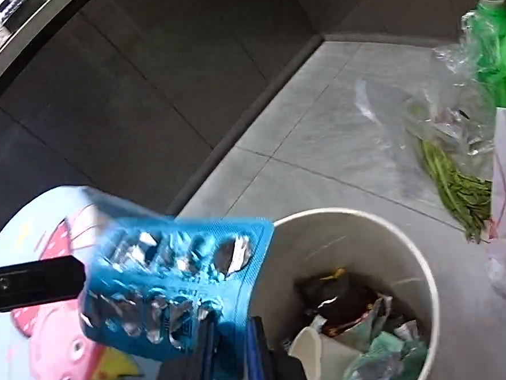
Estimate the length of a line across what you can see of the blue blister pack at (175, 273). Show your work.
Actual size: about 6.4 cm
Opposite edges: (158, 360), (187, 219)
Apparent size = sqrt((187 - 158)^2 + (360 - 219)^2) = 144 px
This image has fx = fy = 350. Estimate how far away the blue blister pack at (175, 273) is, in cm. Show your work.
Depth = focal length * actual size / apparent size = 350 * 6.4 / 144 = 15.6 cm
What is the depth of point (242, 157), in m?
1.180
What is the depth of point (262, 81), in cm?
120.3
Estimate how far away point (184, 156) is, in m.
1.152
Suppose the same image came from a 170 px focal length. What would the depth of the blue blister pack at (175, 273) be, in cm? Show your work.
Depth = focal length * actual size / apparent size = 170 * 6.4 / 144 = 7.6 cm
